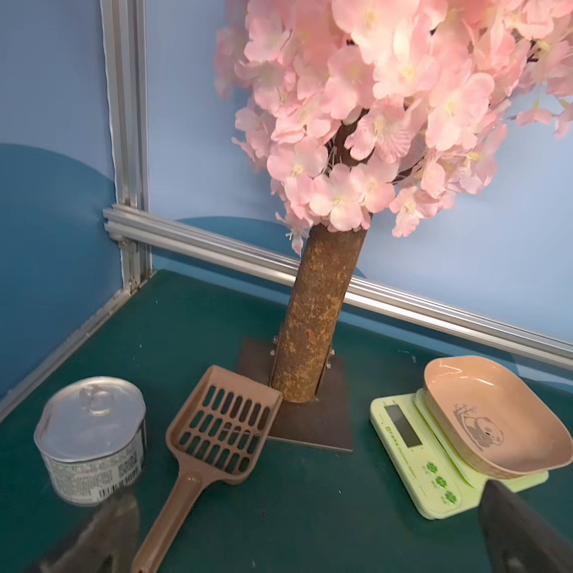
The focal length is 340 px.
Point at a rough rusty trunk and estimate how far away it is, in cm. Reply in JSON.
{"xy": [333, 249], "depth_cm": 29.0}
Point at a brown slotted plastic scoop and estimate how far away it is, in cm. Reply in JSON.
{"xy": [218, 430], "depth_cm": 33.3}
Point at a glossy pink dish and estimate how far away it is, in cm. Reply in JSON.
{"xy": [508, 435], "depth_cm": 36.4}
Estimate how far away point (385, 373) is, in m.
0.462
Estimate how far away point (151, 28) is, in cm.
39.7
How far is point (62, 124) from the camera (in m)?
0.360
